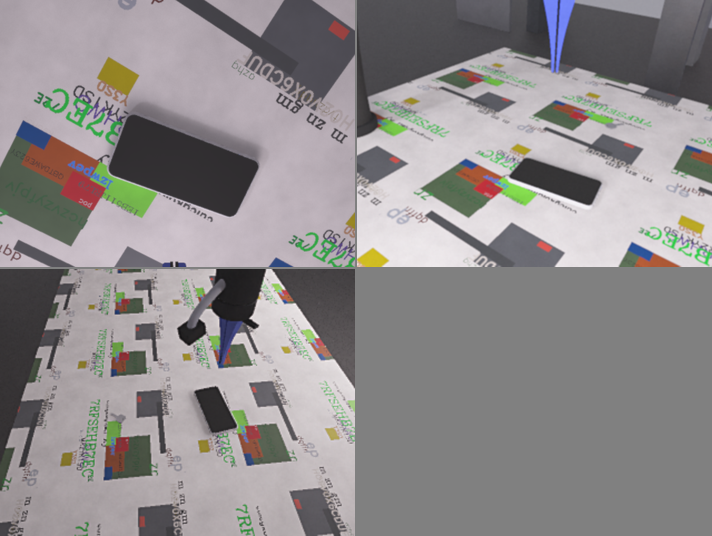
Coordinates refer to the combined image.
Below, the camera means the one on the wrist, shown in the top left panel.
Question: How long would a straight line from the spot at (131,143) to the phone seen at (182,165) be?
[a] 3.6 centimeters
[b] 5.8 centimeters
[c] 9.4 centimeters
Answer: b

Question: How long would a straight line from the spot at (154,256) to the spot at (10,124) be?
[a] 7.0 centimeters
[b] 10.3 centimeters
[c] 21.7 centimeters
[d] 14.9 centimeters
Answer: c

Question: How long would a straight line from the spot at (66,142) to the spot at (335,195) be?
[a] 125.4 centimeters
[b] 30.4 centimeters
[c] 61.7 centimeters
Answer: b

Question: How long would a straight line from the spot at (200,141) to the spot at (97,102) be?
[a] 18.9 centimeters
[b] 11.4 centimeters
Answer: b

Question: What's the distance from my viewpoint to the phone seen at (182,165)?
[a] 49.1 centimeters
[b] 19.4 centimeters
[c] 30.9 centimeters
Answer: c

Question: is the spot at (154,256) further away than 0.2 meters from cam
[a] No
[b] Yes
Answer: b

